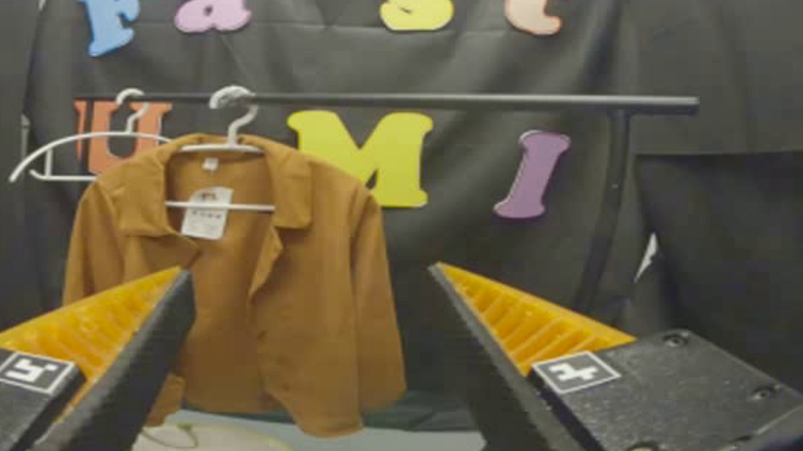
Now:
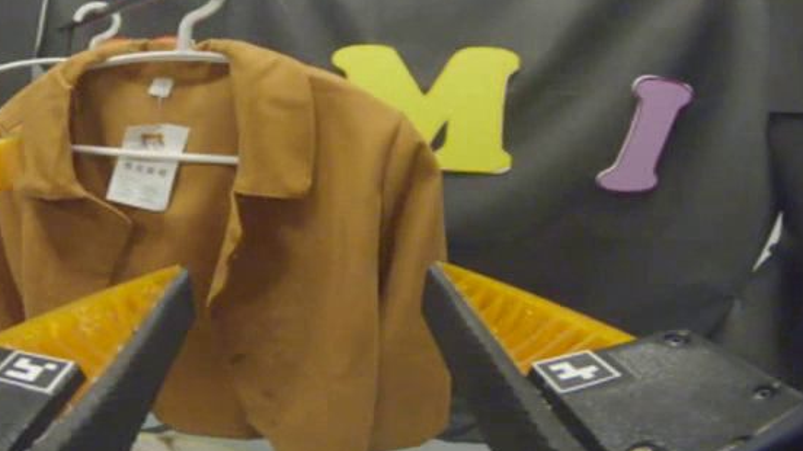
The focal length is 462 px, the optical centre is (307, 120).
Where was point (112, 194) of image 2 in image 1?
[185, 230]
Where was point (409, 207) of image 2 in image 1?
[363, 232]
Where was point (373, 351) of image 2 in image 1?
[348, 317]
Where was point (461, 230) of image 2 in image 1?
[394, 247]
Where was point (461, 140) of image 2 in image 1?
[388, 182]
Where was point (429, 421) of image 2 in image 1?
[392, 385]
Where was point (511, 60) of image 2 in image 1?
[426, 122]
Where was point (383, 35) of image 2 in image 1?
[327, 102]
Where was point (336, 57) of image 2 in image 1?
[290, 120]
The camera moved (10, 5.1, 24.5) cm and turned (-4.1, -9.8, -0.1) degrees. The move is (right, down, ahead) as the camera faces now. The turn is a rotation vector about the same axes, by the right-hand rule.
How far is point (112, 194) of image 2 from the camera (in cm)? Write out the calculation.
Same point in image 1: (185, 230)
Lens distortion: too large to triangulate
Depth by eye ≈ 35.4 cm
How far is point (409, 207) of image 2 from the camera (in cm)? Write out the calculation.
Same point in image 1: (363, 232)
Lens distortion: too large to triangulate
Depth by eye ≈ 33.0 cm
